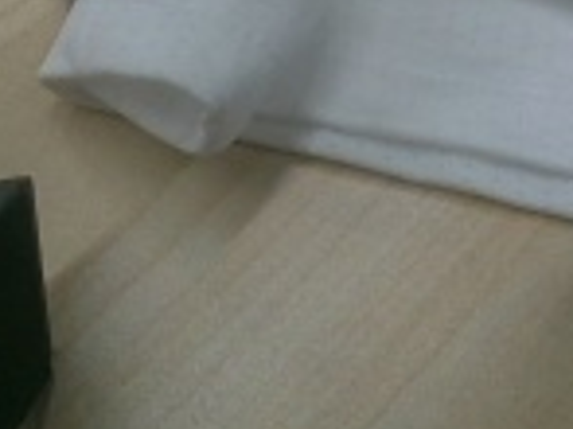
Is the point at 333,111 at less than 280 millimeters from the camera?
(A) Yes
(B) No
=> (A) Yes
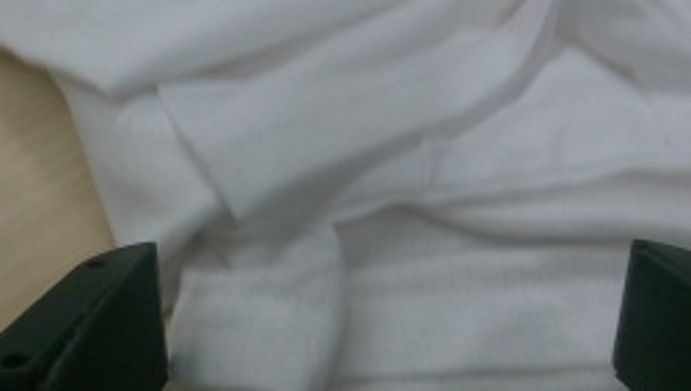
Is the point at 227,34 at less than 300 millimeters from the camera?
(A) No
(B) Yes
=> (B) Yes
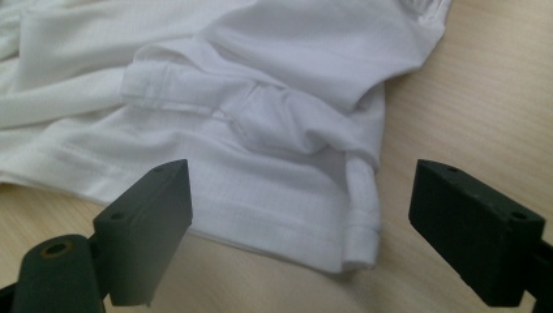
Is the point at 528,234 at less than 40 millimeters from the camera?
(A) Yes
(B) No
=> (B) No
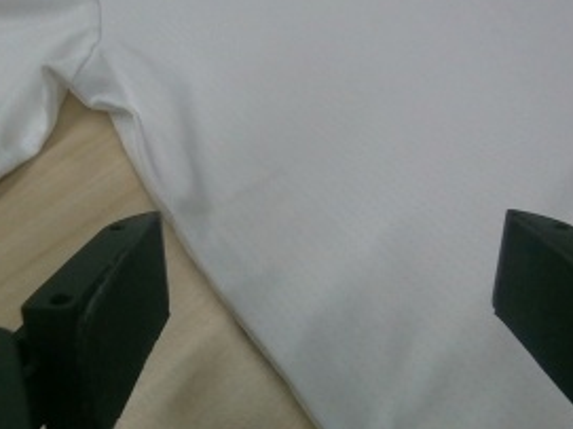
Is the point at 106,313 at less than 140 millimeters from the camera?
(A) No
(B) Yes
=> (B) Yes
